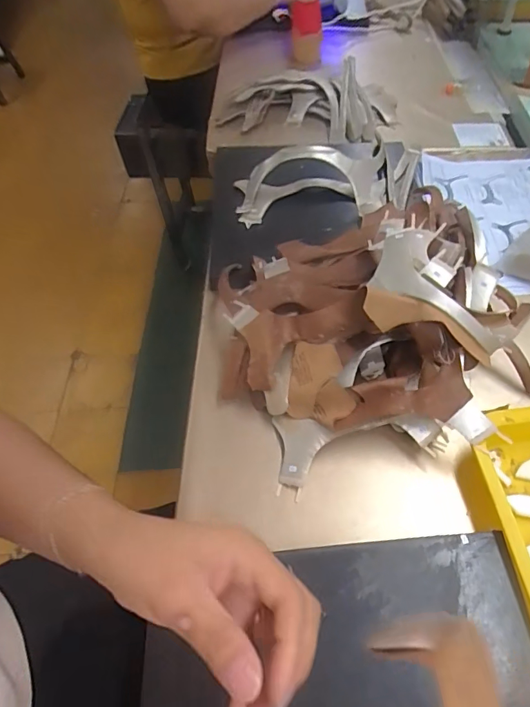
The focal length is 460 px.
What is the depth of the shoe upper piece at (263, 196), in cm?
65.9
